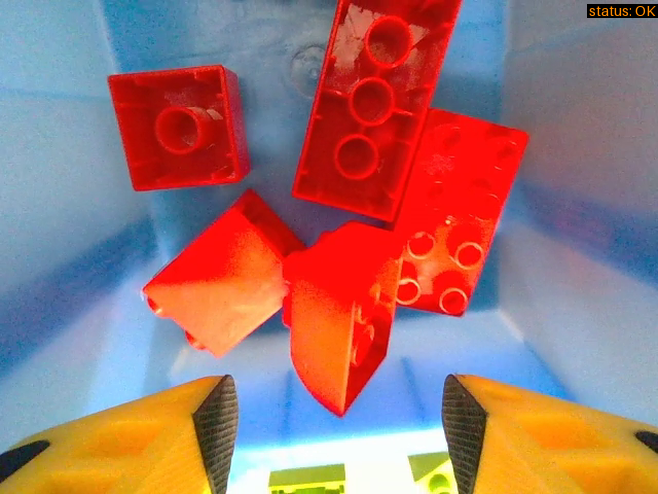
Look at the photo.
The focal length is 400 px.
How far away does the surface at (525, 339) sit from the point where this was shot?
14.0 centimetres
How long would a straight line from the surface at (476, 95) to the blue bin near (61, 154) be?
12.5 centimetres
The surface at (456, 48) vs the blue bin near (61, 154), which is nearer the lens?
the blue bin near (61, 154)
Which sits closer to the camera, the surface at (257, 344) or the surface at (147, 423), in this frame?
the surface at (147, 423)
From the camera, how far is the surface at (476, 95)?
13.5 centimetres
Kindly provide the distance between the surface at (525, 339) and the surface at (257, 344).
9.9 centimetres
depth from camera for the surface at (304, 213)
14.4 centimetres
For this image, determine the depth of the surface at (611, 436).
6.2 centimetres
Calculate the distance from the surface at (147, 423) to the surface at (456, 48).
13.5 centimetres
